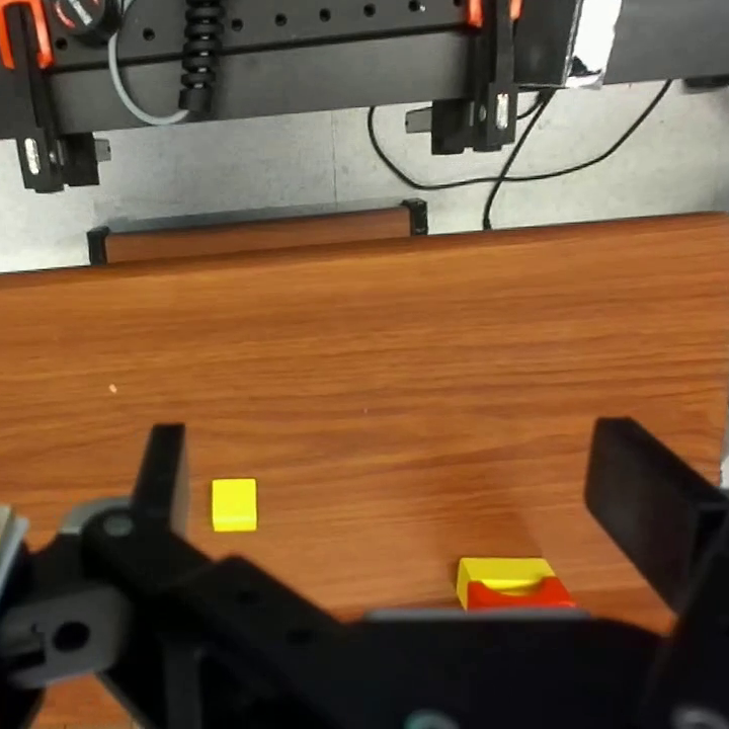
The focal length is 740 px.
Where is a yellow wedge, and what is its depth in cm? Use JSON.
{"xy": [233, 503], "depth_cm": 51.6}
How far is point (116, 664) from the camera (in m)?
0.11
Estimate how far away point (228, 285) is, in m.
0.48
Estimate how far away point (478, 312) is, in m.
0.49
